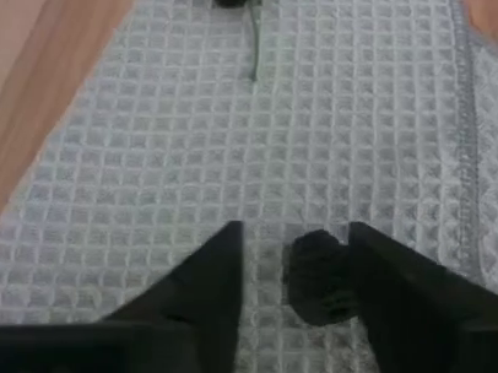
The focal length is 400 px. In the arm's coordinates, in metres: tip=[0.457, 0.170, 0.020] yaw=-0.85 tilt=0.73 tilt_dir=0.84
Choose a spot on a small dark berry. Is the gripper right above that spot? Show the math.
Small dark berry: at (320, 276)
Spot straight below the gripper: (307, 243)
Gap right in the image ≈ 0.003 m
Gap up in the image ≈ -0.010 m
Image right, in the arm's axes = (cos(yaw), sin(yaw)) = (cos(-0.85), sin(-0.85)) = (0.660, -0.751)
Image up, in the arm's axes = (-sin(yaw), cos(yaw)) = (0.751, 0.660)
Move = gap right · image right + gap up · image up = 0.003 · (0.660, -0.751) + (-0.010) · (0.751, 0.660) = (-0.006, -0.009) m
Goal = tip + move = (0.457, 0.170) + (-0.006, -0.009) = (0.451, 0.161) m
Length of the move = √((-0.006)² + (-0.009)²) = 0.011 m
Lined up (within 0.02 m)? 0.011 < 0.02, so yes
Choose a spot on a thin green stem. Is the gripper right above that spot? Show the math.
Thin green stem: at (256, 50)
Spot straight below the gripper: (307, 243)
Gap right in the image ≈ -0.017 m
Gap up in the image ≈ 0.073 m
Image right, in the arm's axes = (cos(yaw), sin(yaw)) = (cos(-0.85), sin(-0.85)) = (0.660, -0.751)
Image up, in the arm's axes = (-sin(yaw), cos(yaw)) = (0.751, 0.660)
Move = gap right · image right + gap up · image up = -0.017 · (0.660, -0.751) + 0.073 · (0.751, 0.660) = (0.044, 0.061) m
Goal = tip + move = (0.457, 0.170) + (0.044, 0.061) = (0.501, 0.231) m
Length of the move = √(0.044² + 0.061²) = 0.075 m
Lined up (within 0.02 m)? 0.075 ≥ 0.02, so no
